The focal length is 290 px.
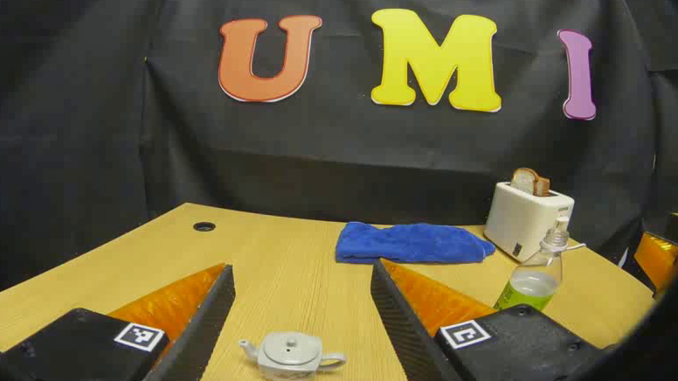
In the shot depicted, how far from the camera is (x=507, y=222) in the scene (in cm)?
54.1

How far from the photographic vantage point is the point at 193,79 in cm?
66.7

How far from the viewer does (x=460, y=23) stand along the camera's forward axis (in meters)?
0.56

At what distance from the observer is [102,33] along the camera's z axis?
460mm

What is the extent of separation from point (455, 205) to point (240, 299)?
1.797 feet

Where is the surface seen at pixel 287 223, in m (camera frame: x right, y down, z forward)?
(-0.122, 0.092, 0.669)

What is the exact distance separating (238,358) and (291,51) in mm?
756

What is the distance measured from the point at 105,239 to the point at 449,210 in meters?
0.97

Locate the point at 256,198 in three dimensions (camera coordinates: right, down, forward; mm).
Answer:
(-216, 28, 715)

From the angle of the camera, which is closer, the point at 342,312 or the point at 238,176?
the point at 342,312

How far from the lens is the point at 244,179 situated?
704 millimetres

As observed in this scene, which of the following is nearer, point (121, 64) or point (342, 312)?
point (342, 312)

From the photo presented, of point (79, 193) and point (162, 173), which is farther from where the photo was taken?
point (162, 173)

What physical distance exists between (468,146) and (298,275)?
50.7cm

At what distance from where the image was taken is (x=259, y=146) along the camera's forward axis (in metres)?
0.68

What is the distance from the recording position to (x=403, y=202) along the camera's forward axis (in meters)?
0.68

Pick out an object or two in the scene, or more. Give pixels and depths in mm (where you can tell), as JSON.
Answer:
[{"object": "counter", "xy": [284, 262], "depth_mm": 487}, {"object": "water bottle", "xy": [536, 271]}, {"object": "lidded teapot", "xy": [291, 356]}]

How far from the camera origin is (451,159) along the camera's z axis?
639mm
